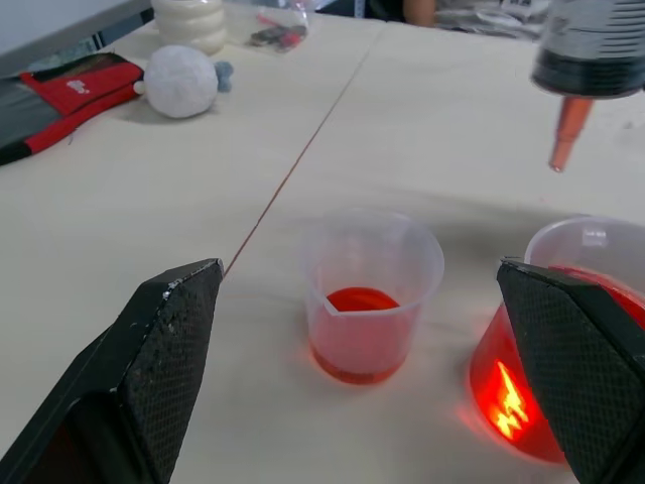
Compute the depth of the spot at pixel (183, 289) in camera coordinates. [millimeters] Maybe 78 mm.
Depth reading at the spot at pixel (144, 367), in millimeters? About 62 mm.
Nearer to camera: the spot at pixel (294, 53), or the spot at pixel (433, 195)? The spot at pixel (433, 195) is nearer the lens.
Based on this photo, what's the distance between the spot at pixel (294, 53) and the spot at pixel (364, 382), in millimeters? approx 497 mm
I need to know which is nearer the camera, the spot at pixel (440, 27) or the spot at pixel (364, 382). That's the spot at pixel (364, 382).
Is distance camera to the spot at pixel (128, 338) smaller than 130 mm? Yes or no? yes
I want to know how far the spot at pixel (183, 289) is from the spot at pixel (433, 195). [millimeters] My estimate is 314 mm.
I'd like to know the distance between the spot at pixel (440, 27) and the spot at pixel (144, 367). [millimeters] roughly 1191 mm
